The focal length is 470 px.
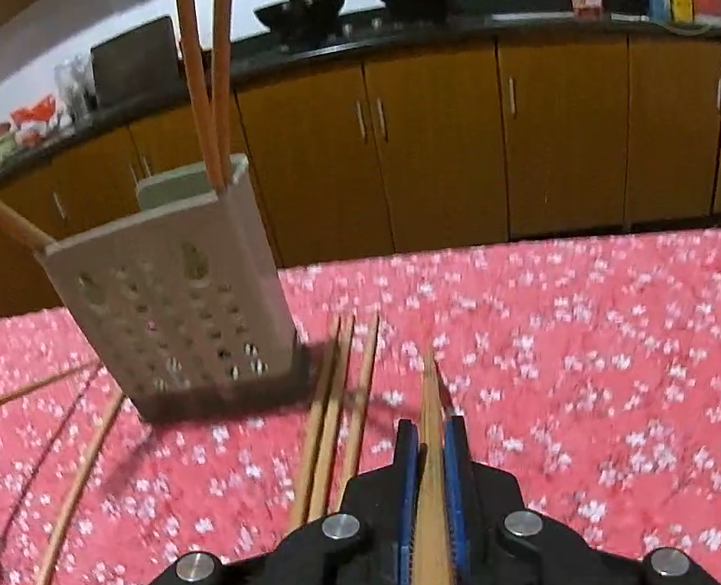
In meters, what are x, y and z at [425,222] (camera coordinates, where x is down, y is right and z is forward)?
(-0.228, 0.208, 1.503)

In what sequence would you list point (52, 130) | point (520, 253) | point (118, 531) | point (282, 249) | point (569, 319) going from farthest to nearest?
point (52, 130) → point (282, 249) → point (520, 253) → point (569, 319) → point (118, 531)

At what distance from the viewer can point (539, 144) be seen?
1.326 metres

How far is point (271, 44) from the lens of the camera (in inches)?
66.07

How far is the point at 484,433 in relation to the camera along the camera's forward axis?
9.61 inches

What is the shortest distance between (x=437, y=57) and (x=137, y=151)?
97.7 cm

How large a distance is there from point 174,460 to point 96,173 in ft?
4.890

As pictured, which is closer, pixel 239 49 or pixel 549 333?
pixel 549 333

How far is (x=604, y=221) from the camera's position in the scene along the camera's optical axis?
4.782ft

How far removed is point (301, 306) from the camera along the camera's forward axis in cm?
38.7

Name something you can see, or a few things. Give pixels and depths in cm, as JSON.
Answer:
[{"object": "perforated holder", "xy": [181, 308], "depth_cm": 25.5}]

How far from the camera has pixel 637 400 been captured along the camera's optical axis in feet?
0.767

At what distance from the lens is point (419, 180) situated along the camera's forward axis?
4.662 ft

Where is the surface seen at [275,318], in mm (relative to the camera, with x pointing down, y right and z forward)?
(15, -51, 277)

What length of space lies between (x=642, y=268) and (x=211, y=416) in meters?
0.351

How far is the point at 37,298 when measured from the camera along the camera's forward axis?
1.686m

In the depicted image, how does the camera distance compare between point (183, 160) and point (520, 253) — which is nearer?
point (520, 253)

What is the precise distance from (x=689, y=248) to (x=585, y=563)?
396 mm
